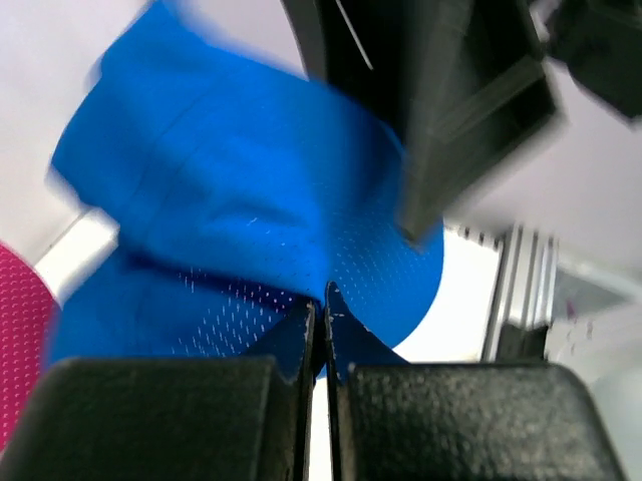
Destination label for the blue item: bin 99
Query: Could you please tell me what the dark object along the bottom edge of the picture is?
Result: A gripper's fingers
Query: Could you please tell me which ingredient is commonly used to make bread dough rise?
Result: Yeast
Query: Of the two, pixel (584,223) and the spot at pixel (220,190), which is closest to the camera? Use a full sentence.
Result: Of pixel (584,223) and the spot at pixel (220,190), the shallower in depth is the spot at pixel (220,190).
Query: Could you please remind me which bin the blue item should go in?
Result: Bin 99
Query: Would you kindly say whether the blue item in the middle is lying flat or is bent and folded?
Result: Bent and folded
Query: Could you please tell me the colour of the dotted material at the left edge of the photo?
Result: The dotted material is dark red.
